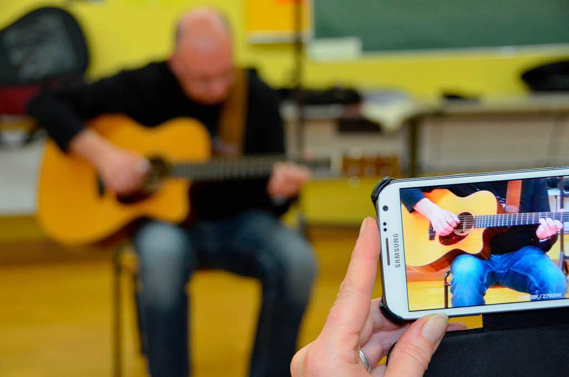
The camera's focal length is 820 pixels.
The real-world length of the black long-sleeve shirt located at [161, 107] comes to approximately 0.71 meters.
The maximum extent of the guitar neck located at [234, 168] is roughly 0.44 meters.
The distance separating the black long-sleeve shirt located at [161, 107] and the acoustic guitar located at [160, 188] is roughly 0.26 meters.
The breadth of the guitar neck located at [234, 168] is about 0.06 meters.
